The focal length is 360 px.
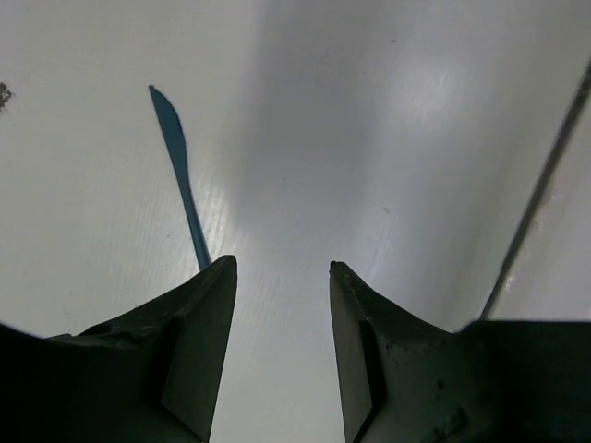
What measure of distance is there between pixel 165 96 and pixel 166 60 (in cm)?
2.3

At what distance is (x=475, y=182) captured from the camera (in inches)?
10.84

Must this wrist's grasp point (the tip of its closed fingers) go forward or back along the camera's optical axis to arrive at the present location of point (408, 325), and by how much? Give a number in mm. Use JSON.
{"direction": "back", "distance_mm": 70}

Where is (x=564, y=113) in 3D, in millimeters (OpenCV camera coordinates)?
(202, -84, 270)

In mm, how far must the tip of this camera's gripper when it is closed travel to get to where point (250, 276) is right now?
130

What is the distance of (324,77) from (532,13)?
15.4cm

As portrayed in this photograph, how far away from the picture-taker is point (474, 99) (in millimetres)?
262

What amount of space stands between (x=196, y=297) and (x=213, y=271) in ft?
0.082

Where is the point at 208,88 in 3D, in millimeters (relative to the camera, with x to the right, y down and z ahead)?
(-59, -92, 243)

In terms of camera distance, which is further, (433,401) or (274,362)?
(274,362)

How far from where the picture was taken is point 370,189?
269 mm

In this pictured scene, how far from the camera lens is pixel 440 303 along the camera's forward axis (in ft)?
0.967

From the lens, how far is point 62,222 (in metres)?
0.253

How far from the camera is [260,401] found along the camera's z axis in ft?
0.980

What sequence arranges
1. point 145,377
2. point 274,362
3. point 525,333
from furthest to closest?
point 274,362
point 145,377
point 525,333

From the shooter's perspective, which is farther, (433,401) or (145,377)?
(145,377)

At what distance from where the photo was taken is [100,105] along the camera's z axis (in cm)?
23.9

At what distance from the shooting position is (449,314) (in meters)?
0.298

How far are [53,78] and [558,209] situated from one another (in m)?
0.376

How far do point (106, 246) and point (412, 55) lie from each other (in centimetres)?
25.6

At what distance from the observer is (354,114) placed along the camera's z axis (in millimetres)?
256

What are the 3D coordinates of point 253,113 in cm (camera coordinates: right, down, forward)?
(-2.9, -7.6, 25.0)

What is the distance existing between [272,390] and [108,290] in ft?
0.499

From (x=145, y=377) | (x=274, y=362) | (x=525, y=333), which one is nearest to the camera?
(x=525, y=333)

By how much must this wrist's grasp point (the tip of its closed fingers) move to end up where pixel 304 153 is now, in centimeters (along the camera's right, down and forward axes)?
(1.2, -6.7, 11.0)

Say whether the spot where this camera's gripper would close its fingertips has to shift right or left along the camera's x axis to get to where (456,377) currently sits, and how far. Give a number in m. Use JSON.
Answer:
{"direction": "right", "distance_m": 0.020}

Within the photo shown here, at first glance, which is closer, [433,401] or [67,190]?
[433,401]
